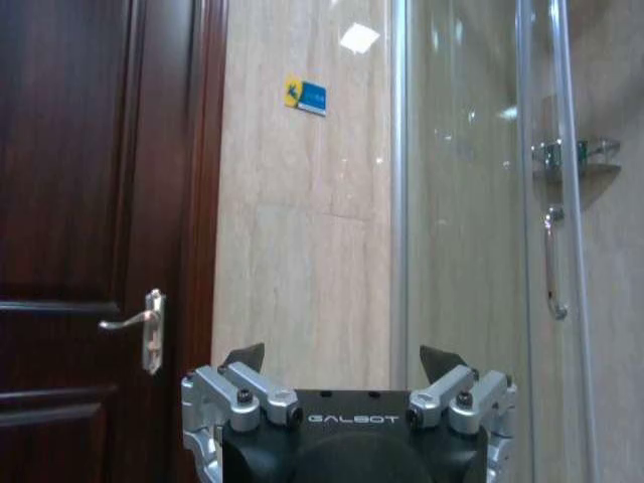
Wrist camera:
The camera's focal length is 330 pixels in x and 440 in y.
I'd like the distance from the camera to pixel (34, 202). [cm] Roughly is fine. 70
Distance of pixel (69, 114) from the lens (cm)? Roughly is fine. 74
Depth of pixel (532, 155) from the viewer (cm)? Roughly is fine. 64
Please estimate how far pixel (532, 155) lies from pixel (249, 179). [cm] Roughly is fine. 62
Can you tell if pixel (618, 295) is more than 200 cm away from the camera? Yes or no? No
